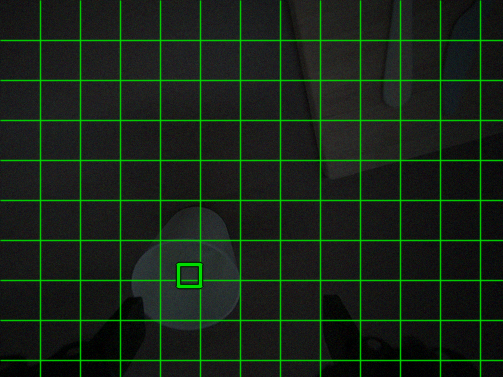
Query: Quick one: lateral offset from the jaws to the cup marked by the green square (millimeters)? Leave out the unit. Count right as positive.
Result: -45
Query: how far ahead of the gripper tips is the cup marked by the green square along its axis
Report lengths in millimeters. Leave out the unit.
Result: 101
